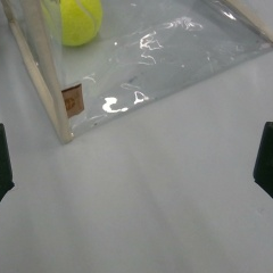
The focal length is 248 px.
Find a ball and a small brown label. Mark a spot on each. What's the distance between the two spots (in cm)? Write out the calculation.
Ball: at (81, 19), depth ≈ 25.8 cm
Small brown label: at (73, 101), depth ≈ 20.0 cm
Gap across the image ≈ 9.4 cm
Depth gap = 25.8 − 20.0 = 5.8 cm
Straight-line distance = √(gap across the image² + depth gap²) = √(9.4² + 5.8²) = 11.0 cm
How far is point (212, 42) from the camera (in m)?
0.27
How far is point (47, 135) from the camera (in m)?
0.24
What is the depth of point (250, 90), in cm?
23.8
